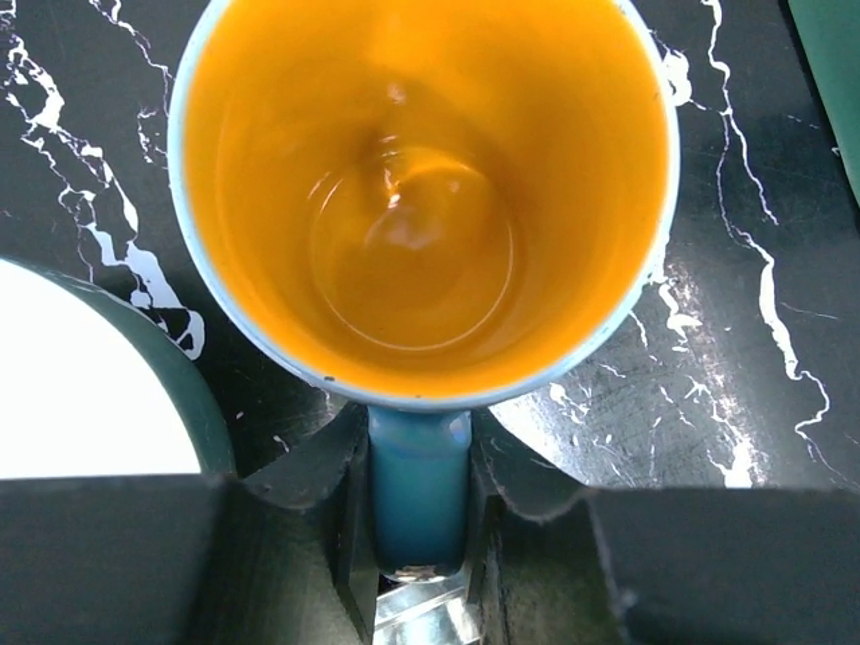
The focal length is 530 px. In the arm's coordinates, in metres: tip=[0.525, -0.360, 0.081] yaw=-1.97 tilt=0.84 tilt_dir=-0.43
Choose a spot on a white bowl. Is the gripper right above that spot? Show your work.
White bowl: pixel (81, 378)
Going straight down, the gripper lands at: (425, 395)
Offset right in the picture ≈ -0.092 m
Offset up in the picture ≈ 0.005 m
Picture right, in the arm's axes = (cos(yaw), sin(yaw)) = (cos(-1.97), sin(-1.97)) = (-0.389, -0.921)
Picture up, in the arm's axes = (-sin(yaw), cos(yaw)) = (0.921, -0.389)
Move = offset right × picture right + offset up × picture up = -0.092 × (-0.389, -0.921) + 0.005 × (0.921, -0.389) = (0.040, 0.083) m
Target = tip + move = (0.525, -0.360) + (0.040, 0.083) = (0.565, -0.277) m
Length of the move = √(0.040² + 0.083²) = 0.092 m
Lined up (within 0.02 m)? 0.092 ≥ 0.02, so no
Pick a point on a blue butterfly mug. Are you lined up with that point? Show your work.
Blue butterfly mug: pixel (415, 202)
Going straight down, the gripper lands at: (425, 395)
Offset right in the picture ≈ -0.003 m
Offset up in the picture ≈ 0.054 m
Picture right, in the arm's axes = (cos(yaw), sin(yaw)) = (cos(-1.97), sin(-1.97)) = (-0.389, -0.921)
Picture up, in the arm's axes = (-sin(yaw), cos(yaw)) = (0.921, -0.389)
Move = offset right × picture right + offset up × picture up = -0.003 × (-0.389, -0.921) + 0.054 × (0.921, -0.389) = (0.051, -0.018) m
Target = tip + move = (0.525, -0.360) + (0.051, -0.018) = (0.576, -0.378) m
Length of the move = √(0.051² + (-0.018)²) = 0.054 m
Lined up (within 0.02 m)? 0.054 ≥ 0.02, so no
